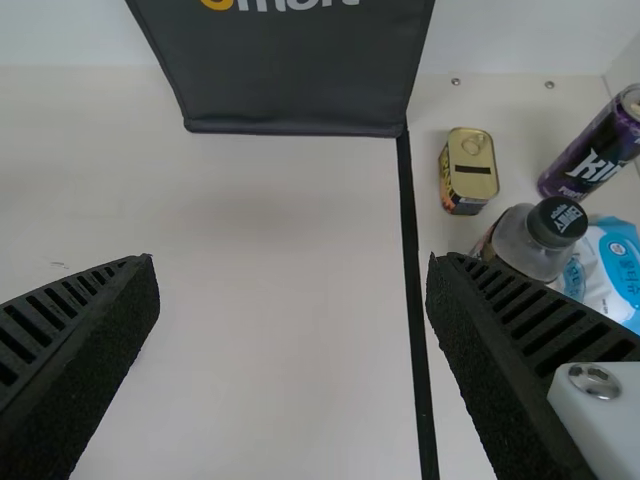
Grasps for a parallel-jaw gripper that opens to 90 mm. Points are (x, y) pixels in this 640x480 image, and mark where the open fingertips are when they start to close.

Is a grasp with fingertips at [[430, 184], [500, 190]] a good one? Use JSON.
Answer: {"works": true}

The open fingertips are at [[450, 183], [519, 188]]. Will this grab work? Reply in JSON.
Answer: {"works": false, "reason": "finger_hits_object"}

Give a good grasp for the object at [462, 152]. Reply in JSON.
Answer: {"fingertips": [[430, 190], [501, 192]]}

